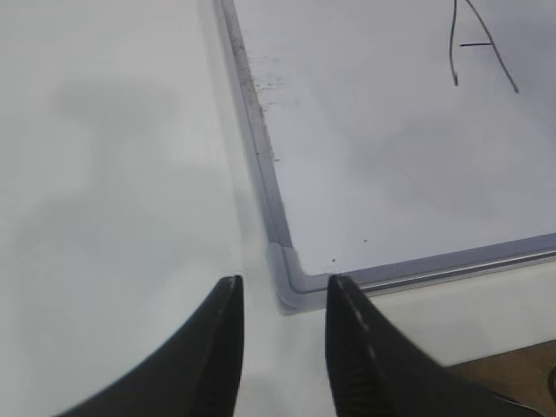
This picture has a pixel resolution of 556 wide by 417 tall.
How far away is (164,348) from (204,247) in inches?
8.53

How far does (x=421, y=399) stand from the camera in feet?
0.212

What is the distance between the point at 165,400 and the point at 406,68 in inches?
14.10

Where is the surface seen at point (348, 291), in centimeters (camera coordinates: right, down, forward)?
(1.7, 2.4, 10.5)

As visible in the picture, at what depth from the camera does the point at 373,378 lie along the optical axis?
0.072 m

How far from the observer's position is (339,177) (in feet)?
1.052

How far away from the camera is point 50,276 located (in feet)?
0.932

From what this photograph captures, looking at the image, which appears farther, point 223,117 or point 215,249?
point 223,117

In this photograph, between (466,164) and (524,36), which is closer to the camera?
(466,164)

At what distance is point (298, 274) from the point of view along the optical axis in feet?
0.942

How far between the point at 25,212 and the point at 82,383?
12.6 centimetres

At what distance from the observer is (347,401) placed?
94mm

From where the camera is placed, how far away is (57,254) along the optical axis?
0.955 feet

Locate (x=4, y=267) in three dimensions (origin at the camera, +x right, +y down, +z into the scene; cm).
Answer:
(-18.1, 4.8, 28.6)

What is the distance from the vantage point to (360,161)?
0.327 m

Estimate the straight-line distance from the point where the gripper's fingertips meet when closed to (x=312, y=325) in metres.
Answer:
0.164

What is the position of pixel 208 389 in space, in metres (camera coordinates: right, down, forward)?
(-0.011, 0.031, 0.069)

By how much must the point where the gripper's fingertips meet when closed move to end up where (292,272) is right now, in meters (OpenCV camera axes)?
(0.007, 0.017, 0.168)

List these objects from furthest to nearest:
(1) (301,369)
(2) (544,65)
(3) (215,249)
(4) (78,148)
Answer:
1. (2) (544,65)
2. (4) (78,148)
3. (3) (215,249)
4. (1) (301,369)

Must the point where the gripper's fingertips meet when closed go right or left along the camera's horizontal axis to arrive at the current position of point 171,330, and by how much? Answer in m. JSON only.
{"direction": "left", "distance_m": 0.070}

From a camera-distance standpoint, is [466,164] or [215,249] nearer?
[215,249]

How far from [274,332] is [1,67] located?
31.1cm

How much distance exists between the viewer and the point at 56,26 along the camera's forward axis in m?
0.380

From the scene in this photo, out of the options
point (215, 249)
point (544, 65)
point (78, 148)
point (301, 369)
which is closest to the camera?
point (301, 369)

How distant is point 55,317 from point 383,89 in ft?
0.970

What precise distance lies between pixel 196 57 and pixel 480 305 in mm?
292

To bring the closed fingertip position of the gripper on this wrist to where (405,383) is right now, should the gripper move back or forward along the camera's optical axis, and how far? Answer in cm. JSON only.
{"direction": "back", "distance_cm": 5.1}
